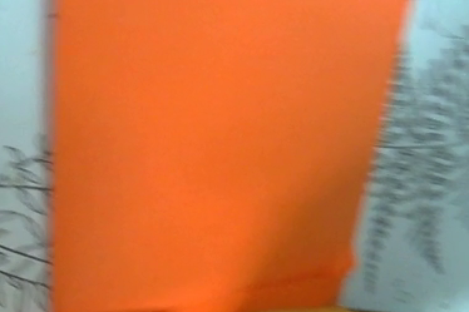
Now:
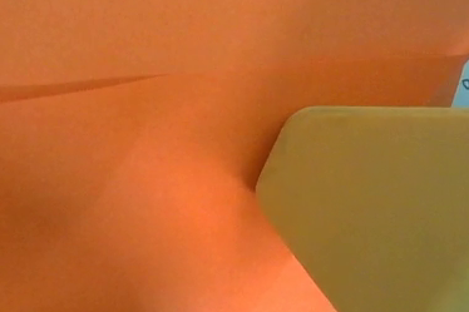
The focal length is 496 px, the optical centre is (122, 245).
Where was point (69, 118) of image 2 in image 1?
out of view
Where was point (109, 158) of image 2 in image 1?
out of view
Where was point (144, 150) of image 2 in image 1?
out of view
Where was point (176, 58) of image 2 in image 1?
[174, 286]
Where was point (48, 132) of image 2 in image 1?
out of view
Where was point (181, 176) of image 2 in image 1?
out of view
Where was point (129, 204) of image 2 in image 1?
out of view
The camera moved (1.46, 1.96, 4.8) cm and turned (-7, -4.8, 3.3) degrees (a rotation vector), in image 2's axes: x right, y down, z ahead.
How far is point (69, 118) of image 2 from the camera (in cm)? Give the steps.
Match in image 1: out of view, so can't triangulate
Depth by eye ≈ 6.3 cm
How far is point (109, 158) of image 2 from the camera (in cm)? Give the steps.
Match in image 1: out of view, so can't triangulate
Depth by eye ≈ 6.8 cm
